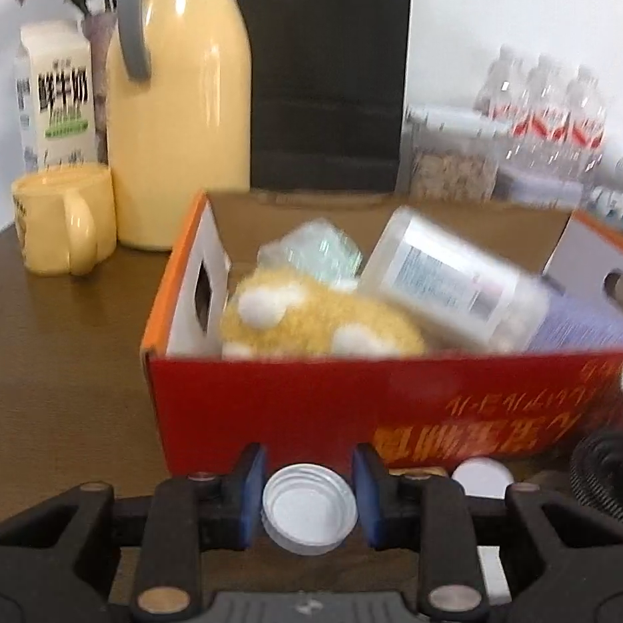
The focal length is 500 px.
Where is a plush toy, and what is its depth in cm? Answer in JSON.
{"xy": [279, 312], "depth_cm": 22.2}
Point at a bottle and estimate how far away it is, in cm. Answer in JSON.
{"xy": [549, 111], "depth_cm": 57.4}
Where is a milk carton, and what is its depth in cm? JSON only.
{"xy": [53, 66], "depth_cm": 41.3}
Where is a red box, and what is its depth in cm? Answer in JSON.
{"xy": [442, 409], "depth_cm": 19.7}
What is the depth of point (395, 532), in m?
0.10
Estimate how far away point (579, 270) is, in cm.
38.1
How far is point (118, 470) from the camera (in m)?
0.21
